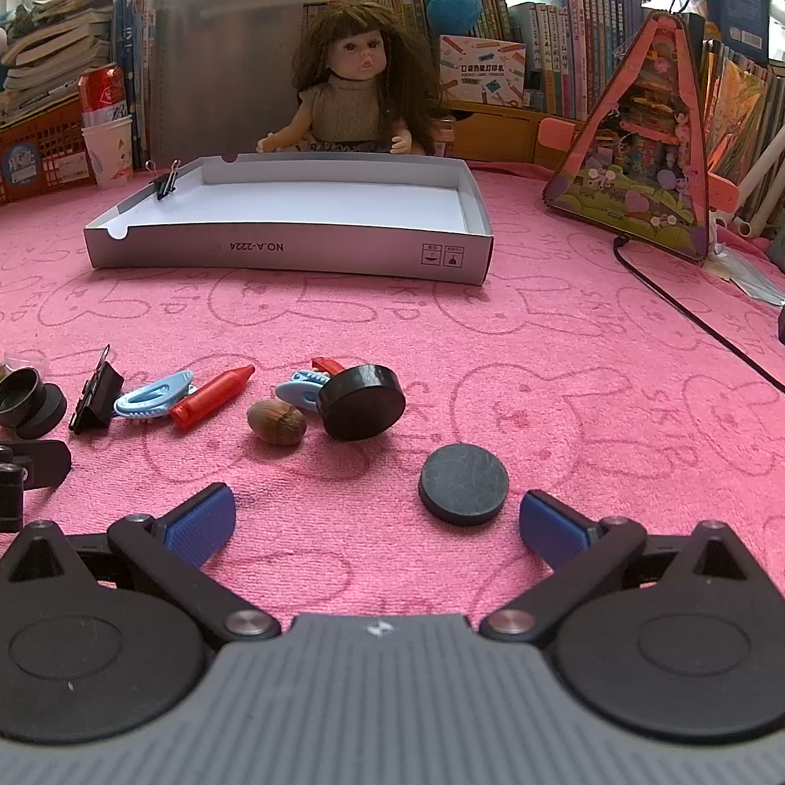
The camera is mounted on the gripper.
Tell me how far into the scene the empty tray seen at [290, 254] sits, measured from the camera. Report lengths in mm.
about 283 mm
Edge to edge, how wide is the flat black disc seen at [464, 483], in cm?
about 3.3 cm
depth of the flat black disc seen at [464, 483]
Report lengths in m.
about 0.161 m
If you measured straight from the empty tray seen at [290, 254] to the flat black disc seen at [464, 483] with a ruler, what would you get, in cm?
about 19.4 cm
